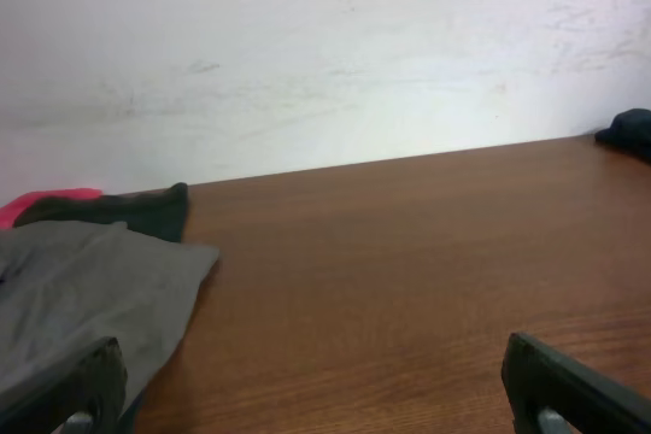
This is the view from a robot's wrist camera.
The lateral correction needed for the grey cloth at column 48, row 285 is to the left.
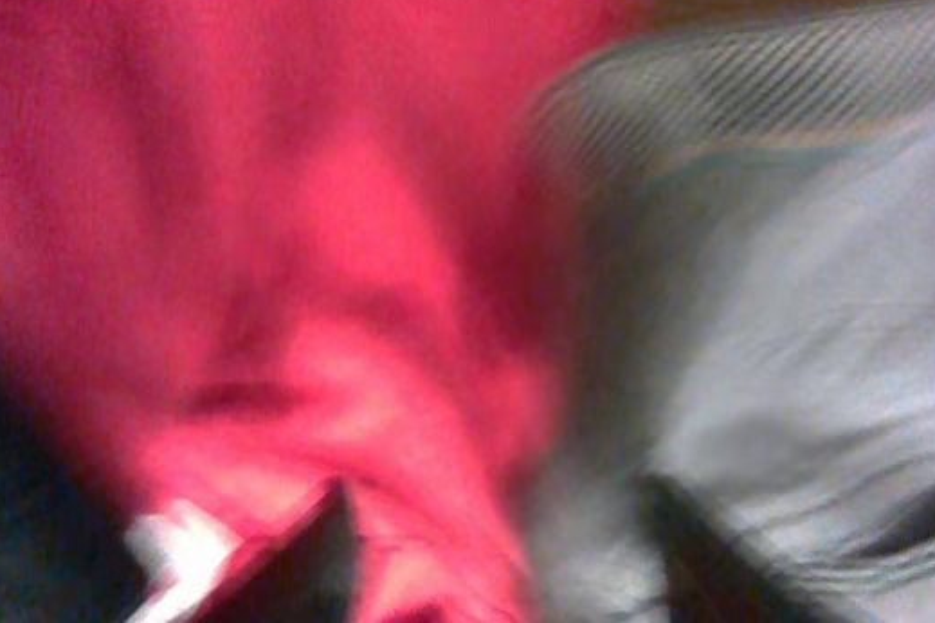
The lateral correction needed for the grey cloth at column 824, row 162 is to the right.
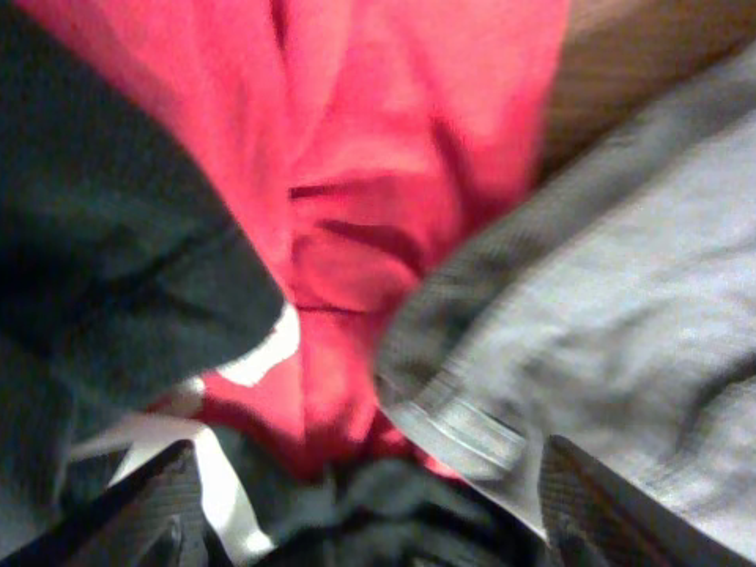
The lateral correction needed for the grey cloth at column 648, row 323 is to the right.
